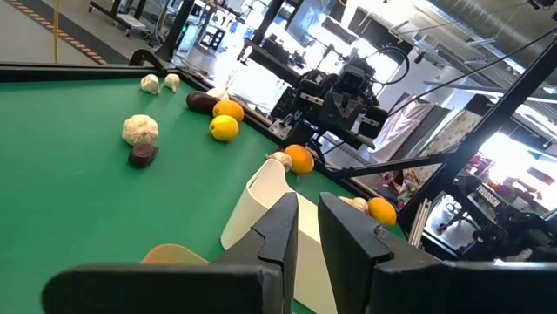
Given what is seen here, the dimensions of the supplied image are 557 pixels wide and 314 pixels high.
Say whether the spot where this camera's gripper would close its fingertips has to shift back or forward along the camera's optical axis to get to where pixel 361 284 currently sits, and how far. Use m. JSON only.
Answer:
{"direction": "back", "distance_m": 0.045}

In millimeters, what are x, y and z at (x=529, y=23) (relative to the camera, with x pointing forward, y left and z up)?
(3322, -2954, 1609)

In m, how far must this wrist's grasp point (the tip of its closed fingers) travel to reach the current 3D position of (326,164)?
0.679

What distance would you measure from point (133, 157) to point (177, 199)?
2.94 inches

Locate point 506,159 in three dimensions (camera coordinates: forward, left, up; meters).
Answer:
(3.759, -3.034, 0.008)

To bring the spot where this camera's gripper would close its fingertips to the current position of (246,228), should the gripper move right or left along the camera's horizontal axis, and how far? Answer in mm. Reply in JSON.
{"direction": "left", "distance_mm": 46}

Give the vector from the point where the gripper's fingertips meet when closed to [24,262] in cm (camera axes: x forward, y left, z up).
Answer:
(9.2, 19.5, -5.5)

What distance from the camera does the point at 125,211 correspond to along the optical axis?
0.945 ft

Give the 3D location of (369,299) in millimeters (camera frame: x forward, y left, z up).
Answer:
(60, -19, -30)

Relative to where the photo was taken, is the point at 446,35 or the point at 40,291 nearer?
the point at 40,291

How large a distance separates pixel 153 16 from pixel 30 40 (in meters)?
2.726

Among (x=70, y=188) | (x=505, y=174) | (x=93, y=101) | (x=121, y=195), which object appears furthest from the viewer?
(x=505, y=174)

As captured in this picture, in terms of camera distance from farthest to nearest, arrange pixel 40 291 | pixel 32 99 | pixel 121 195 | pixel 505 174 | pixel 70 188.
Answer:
1. pixel 505 174
2. pixel 32 99
3. pixel 121 195
4. pixel 70 188
5. pixel 40 291

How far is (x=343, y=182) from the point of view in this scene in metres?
0.760

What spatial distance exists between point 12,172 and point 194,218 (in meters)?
0.174

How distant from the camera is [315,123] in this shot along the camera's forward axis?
2.401 ft

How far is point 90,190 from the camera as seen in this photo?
28.6cm

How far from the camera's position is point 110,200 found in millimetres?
289

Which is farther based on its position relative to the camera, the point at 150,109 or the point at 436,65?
the point at 436,65

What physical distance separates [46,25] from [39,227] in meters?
3.529

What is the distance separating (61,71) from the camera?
0.412 m

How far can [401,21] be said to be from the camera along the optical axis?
169.21 inches

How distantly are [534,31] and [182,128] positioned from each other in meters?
4.515

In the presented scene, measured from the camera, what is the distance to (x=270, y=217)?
81 mm

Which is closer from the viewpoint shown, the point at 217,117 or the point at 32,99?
the point at 32,99

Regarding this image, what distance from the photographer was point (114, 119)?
0.414 m

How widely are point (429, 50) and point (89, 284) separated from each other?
5.275 m
